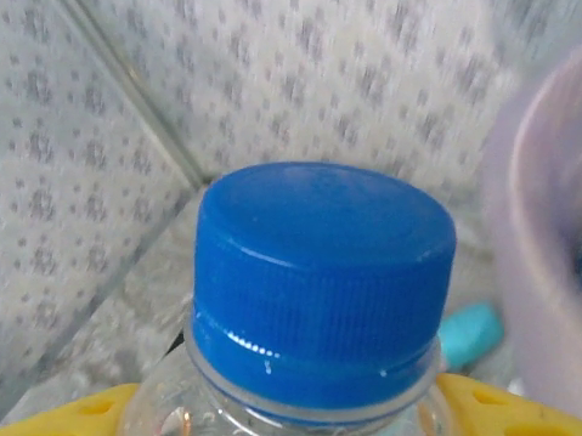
The real-world distance between point (191,182) and point (311,422) is approximately 87.0 cm.
Point (191,182) and the blue-capped bottle at (323,264) differ in depth, and the closer of them is the blue-capped bottle at (323,264).
Point (230,368) has a depth from the camera of 6.5 cm.
Point (178,12) has a depth from the camera of 62.3 cm.
Measured from the camera, point (497,415) is 7.4 cm away.
